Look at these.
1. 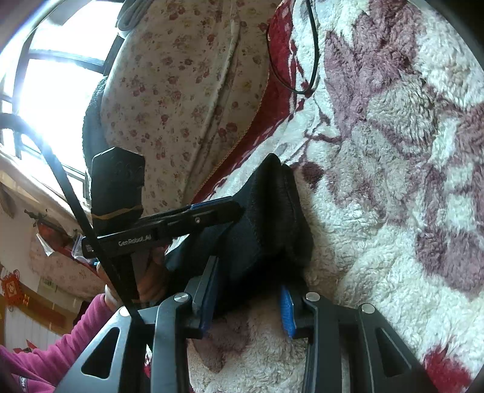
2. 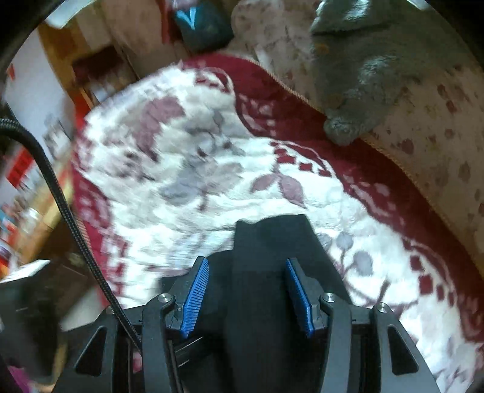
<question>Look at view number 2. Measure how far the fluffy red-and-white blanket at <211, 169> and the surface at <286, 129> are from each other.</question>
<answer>approximately 16 centimetres</answer>
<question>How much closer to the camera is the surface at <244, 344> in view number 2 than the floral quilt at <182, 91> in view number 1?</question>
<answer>30 centimetres</answer>
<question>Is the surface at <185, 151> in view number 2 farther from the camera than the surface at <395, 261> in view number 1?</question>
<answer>yes</answer>
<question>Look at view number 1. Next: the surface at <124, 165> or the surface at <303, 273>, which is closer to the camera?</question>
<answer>the surface at <303, 273></answer>
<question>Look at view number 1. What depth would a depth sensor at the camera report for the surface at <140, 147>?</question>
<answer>approximately 51 centimetres</answer>
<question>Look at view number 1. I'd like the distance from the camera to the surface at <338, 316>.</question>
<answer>approximately 6 centimetres</answer>
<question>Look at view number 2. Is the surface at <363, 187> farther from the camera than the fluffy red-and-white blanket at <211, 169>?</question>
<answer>no</answer>
